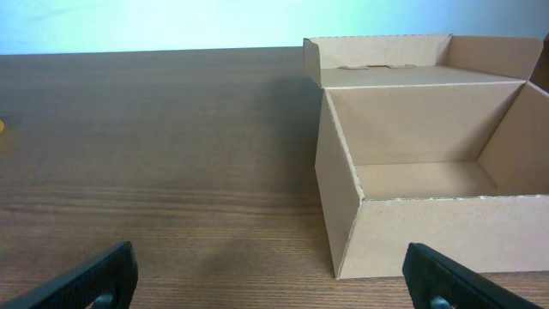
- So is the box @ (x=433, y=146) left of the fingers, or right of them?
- Right
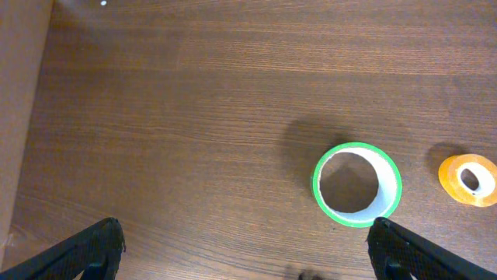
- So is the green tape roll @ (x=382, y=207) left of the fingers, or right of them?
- Right
